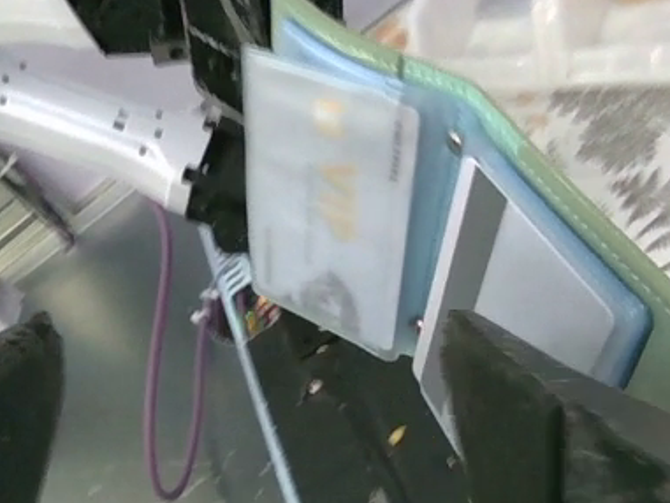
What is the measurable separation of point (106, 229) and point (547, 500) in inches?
32.03

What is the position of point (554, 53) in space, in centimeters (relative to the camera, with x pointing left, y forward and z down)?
(-16.1, 58.0, -14.7)

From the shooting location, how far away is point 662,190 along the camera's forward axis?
21.00 inches

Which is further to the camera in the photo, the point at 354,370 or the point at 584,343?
the point at 354,370

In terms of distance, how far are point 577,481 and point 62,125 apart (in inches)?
20.03

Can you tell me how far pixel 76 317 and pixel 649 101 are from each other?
582 millimetres

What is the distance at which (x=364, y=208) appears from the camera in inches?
8.59

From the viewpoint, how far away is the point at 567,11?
579mm

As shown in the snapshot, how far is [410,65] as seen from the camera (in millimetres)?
192

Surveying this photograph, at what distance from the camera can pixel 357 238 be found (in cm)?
22.4

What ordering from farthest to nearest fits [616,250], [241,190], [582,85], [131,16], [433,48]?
[433,48] > [582,85] > [241,190] > [131,16] > [616,250]

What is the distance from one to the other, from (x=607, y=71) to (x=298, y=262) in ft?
1.34

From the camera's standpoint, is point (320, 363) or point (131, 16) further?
point (320, 363)

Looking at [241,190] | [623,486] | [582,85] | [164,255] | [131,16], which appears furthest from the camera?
[164,255]

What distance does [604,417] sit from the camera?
9.3 centimetres

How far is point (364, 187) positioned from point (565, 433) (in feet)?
0.42

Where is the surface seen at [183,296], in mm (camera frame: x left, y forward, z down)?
(146, 722, 43)

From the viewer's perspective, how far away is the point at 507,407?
11.5cm

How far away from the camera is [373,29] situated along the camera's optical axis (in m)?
0.81

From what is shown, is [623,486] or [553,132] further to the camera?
[553,132]

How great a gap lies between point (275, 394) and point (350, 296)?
14.99 inches

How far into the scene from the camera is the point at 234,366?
64.1cm

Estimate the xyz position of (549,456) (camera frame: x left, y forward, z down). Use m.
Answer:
(-0.027, 0.099, 0.026)
